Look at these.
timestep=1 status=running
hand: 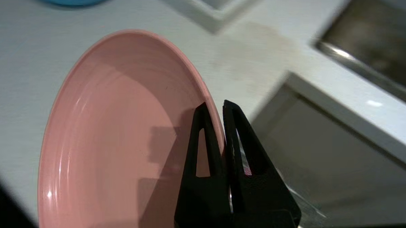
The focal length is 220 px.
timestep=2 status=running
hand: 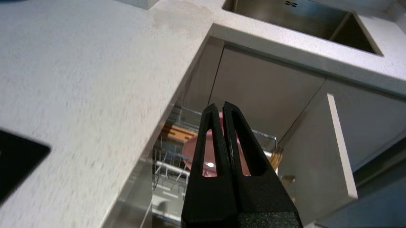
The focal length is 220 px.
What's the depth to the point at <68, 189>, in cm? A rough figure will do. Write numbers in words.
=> Twenty-four centimetres.
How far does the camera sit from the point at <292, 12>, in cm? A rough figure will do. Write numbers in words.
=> One hundred two centimetres.
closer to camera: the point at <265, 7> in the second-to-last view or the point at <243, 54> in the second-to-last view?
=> The point at <243, 54> in the second-to-last view.
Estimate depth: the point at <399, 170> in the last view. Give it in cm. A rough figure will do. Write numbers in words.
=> Seventy-two centimetres.
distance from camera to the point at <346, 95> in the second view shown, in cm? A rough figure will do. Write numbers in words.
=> Sixty-five centimetres.
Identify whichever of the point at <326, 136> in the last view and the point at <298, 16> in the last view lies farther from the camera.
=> The point at <298, 16> in the last view.
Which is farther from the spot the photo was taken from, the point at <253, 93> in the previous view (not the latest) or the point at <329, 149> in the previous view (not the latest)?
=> The point at <329, 149> in the previous view (not the latest).
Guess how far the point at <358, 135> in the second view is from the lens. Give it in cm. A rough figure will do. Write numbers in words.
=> Seventy-four centimetres.
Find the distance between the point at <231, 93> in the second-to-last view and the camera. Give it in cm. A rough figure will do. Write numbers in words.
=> Forty centimetres.
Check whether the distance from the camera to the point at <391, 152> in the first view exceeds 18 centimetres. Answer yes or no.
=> Yes.
